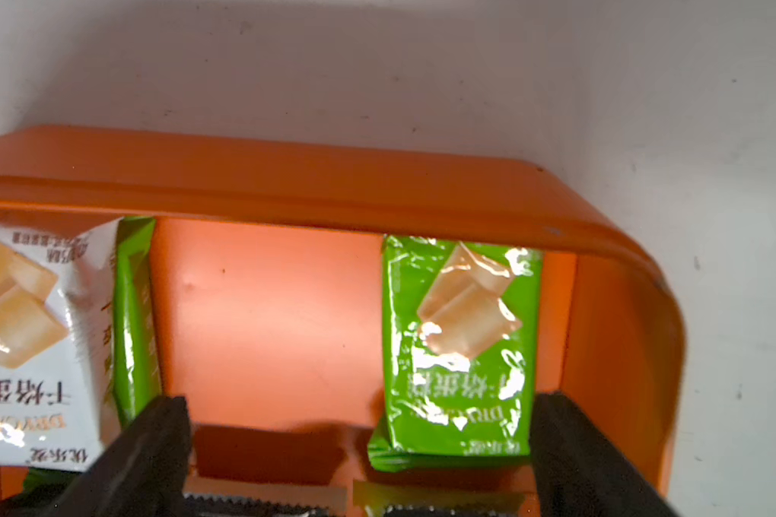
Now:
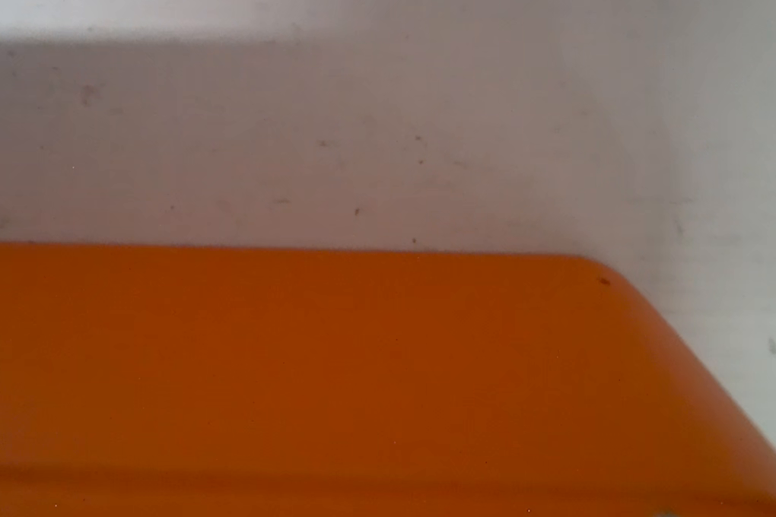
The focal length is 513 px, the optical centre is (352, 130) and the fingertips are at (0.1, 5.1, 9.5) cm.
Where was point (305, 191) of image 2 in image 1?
[380, 111]
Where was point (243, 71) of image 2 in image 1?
[350, 24]
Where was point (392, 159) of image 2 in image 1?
[441, 94]
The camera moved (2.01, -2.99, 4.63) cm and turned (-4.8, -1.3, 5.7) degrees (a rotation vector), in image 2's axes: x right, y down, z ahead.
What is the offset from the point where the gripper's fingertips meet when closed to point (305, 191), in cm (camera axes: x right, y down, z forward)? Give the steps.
In image 1: (380, 111)
Lens distortion: small
With the camera's turn undone = (380, 111) rotated by (4.8, 1.3, -5.7) degrees = (388, 64)
Shift in y = 64 - 191 = -127 px
Pixels from centre = 64 - 130 = -66 px
Depth = (focal length * move down - pixels from centre * move ahead) / shift = (513 * (-2.99) - (-66) * 4.63) / (-127) = (-1533.87 - (-305.58)) / (-127) = -1228.29 / (-127) = 9.7 cm
Right of the camera = (x - centre x) * depth / focal length = (305 - 352) * 9.7 / 513 = -0.9 cm
Down from the camera = (y - centre y) * depth / focal length = (191 - 130) * 9.7 / 513 = 1.2 cm
From the fingertips = (right, down, depth) - fingertips = (-0.9, 1.2, 9.7) - (0.1, 5.1, 9.5) = (-1.0, -3.9, 0.2) cm
Between the fingers? no
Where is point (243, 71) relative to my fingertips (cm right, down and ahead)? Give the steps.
In image 1: (350, 24)
Lens distortion: small
With the camera's turn undone = (350, 24) rotated by (4.8, 1.3, -5.7) degrees = (349, -21)
Shift in x = 349 - 243 = 106 px
Pixels from centre = 349 - 352 = -3 px
Depth = (focal length * move right - pixels from centre * move ahead) / shift = (513 * 2.01 - (-3) * 4.63) / 106 = (1031.13 - (-13.89)) / 106 = 1045.02 / 106 = 9.9 cm
Right of the camera = (x - centre x) * depth / focal length = (243 - 352) * 9.9 / 513 = -2.1 cm
Down from the camera = (y - centre y) * depth / focal length = (71 - 130) * 9.9 / 513 = -1.1 cm
From the fingertips = (right, down, depth) - fingertips = (-2.1, -1.1, 9.9) - (0.1, 5.1, 9.5) = (-2.2, -6.2, 0.4) cm
Between the fingers? no
